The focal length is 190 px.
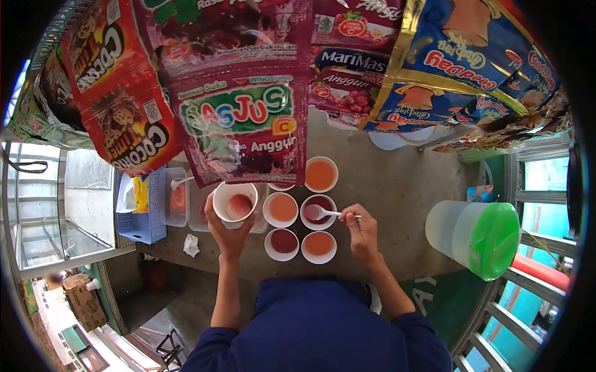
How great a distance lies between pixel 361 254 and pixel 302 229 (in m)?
0.14

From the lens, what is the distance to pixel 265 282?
471 mm

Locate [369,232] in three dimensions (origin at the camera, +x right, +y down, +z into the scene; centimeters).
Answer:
(13.8, 7.1, 31.0)

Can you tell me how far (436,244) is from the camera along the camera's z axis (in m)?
0.39

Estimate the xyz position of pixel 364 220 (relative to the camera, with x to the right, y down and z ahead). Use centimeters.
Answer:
(12.7, 5.0, 30.8)

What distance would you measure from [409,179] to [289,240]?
36.7 cm

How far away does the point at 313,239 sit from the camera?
24.25 inches

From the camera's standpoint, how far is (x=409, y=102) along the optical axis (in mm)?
114

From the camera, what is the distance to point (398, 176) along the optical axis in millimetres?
446

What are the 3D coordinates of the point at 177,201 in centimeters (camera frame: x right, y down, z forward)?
(-35.0, 2.9, 51.5)

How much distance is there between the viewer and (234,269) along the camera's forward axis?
33.3 centimetres

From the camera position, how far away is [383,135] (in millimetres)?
346

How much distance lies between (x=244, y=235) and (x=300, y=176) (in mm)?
240

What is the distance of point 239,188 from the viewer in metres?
0.35

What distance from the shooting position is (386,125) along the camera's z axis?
0.600ft
